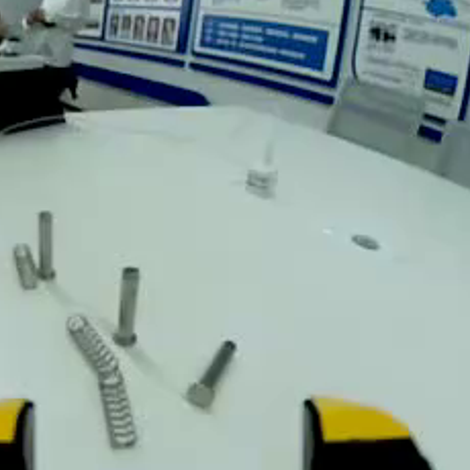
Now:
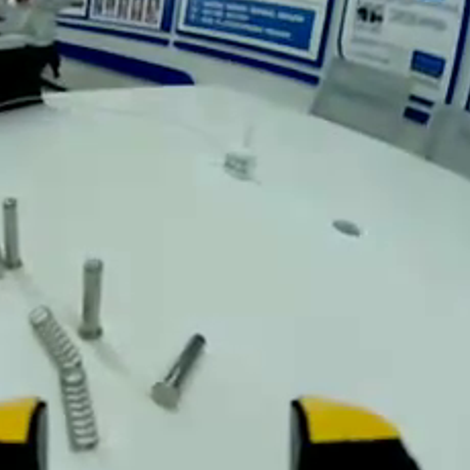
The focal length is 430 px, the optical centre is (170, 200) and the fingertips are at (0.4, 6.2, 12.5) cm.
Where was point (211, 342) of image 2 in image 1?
[241, 347]
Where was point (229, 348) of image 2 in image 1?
[258, 352]
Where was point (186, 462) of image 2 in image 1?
[218, 459]
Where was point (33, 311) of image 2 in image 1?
[69, 319]
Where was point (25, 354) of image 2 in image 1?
[61, 358]
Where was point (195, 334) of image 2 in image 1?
[226, 340]
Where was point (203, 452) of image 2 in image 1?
[233, 450]
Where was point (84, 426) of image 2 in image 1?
[123, 425]
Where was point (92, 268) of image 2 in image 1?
[130, 277]
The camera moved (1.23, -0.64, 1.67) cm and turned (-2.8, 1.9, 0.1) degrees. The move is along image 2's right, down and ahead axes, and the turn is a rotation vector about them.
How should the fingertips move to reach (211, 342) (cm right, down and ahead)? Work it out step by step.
In image 1: (241, 347)
Lens distortion: too large to triangulate
Depth ~ 28.7 cm
Right of the camera ~ 2.9 cm
Down from the camera ~ 9.8 cm
Offset = (right, down, depth) - fingertips = (2.9, 9.8, 28.7) - (0.4, 6.2, 12.5) = (2.5, 3.6, 16.2) cm
Between the fingers? no
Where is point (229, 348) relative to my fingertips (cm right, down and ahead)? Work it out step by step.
In image 1: (258, 352)
Lens distortion: too large to triangulate
Depth ~ 28.4 cm
Right of the camera ~ 4.1 cm
Down from the camera ~ 10.2 cm
Offset = (right, down, depth) - fingertips = (4.1, 10.2, 28.4) - (0.4, 6.2, 12.5) = (3.7, 4.0, 15.9) cm
Between the fingers? no
